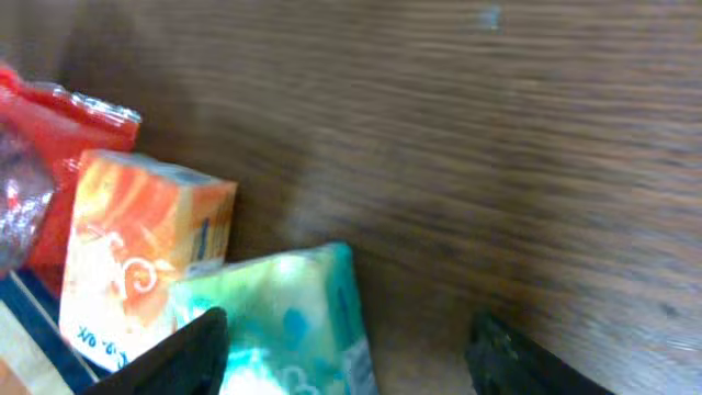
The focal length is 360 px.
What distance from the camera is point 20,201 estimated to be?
0.134 meters

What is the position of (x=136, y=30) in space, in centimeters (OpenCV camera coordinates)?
(-9.5, -7.5, 15.9)

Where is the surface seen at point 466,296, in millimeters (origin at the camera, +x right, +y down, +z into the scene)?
(33, 28, 100)

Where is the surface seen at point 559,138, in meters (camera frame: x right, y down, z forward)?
(0.054, -0.015, 0.091)

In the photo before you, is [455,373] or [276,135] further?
[276,135]

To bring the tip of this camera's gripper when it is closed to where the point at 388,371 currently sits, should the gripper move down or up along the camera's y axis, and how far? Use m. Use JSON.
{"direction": "down", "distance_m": 0.019}

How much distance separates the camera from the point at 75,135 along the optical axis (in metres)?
0.127

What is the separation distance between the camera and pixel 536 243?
93mm

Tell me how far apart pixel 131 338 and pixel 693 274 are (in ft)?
0.507

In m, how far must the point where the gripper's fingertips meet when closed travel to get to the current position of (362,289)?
0.019

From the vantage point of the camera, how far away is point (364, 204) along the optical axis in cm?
11.3

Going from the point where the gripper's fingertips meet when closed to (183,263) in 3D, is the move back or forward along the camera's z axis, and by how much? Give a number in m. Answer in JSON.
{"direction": "forward", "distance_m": 0.017}

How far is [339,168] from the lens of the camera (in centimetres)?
11.6

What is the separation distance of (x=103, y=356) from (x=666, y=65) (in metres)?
0.182

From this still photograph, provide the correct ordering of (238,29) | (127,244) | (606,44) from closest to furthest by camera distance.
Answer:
(606,44) < (127,244) < (238,29)

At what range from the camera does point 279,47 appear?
0.126 meters

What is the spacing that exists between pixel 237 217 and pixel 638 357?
0.125 meters

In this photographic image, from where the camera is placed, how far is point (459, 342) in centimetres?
10.0

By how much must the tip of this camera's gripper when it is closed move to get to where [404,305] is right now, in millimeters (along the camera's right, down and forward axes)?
(17, -2, 12)

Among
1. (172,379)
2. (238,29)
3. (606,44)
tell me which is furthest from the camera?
(238,29)

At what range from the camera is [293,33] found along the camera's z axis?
0.406ft

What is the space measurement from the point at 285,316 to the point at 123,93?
137 mm

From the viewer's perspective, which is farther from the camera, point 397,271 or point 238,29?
point 238,29

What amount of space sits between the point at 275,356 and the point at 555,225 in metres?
0.079

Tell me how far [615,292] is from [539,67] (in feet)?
0.195

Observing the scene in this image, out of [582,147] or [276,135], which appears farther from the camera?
[276,135]

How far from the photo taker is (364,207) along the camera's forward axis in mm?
113
